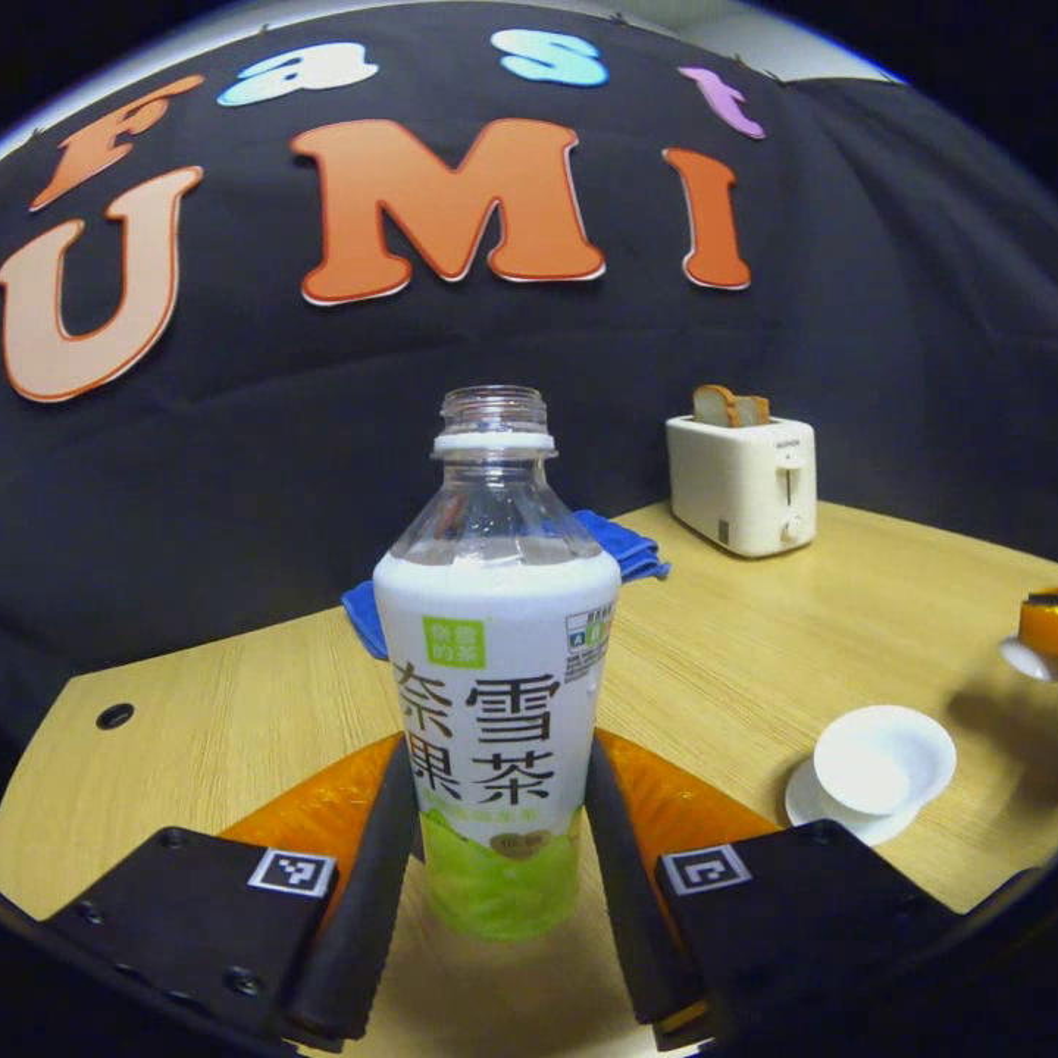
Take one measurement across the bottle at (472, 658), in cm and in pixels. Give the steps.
Real size ≈ 4.5 cm
Endpoints: (387, 646), (599, 676)
Apparent size = √((599 - 387)² + (676 - 646)²) = 214 px
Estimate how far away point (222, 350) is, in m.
0.378
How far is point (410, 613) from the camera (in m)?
0.087
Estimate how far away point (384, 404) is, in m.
0.464
